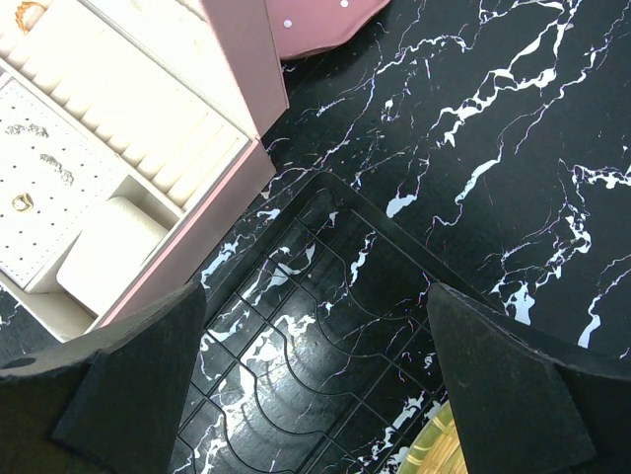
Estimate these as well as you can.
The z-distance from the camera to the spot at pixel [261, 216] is 32cm.
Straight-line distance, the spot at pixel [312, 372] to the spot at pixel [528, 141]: 26cm.
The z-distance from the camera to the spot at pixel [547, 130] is 31cm.
